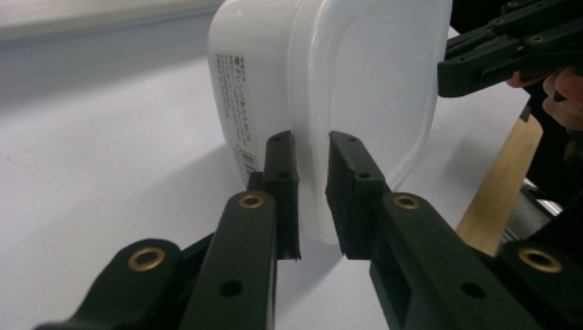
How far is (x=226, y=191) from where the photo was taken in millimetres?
172

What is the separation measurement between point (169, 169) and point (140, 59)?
87 millimetres

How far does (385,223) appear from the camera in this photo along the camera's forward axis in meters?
0.073

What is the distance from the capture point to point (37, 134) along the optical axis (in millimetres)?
150

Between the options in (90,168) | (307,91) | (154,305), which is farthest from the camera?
(90,168)

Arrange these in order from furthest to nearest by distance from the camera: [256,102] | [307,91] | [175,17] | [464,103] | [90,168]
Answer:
[464,103], [175,17], [90,168], [256,102], [307,91]

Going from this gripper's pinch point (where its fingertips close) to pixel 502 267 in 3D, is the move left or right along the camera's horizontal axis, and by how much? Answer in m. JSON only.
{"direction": "right", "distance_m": 0.033}

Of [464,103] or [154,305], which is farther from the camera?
[464,103]

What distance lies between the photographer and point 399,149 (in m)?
0.202

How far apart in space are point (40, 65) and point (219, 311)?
0.198m

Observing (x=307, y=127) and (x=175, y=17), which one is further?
(x=175, y=17)

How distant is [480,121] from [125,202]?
343 millimetres

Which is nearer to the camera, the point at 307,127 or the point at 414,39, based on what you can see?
the point at 307,127

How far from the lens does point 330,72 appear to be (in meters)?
0.107

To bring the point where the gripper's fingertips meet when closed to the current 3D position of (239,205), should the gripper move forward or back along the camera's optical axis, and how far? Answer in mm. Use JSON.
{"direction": "back", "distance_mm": 38}

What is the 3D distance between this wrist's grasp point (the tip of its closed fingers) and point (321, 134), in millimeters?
14

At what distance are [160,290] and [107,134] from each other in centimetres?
14.2

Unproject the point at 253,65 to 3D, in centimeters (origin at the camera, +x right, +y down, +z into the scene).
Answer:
(-1.5, -4.0, 12.0)

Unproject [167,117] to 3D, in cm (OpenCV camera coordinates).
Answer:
(-7.7, -2.9, 18.3)

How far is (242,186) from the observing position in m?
0.177

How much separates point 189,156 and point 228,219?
4.61 inches

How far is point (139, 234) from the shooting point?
143mm

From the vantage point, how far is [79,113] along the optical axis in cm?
16.4

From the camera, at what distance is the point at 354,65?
0.436ft

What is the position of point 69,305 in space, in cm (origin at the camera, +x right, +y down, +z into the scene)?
(-9.0, 5.7, 12.0)

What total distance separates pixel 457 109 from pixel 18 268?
1.194 ft

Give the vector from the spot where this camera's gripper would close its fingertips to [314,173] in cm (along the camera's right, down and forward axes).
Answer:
(-0.1, 0.1, 0.5)
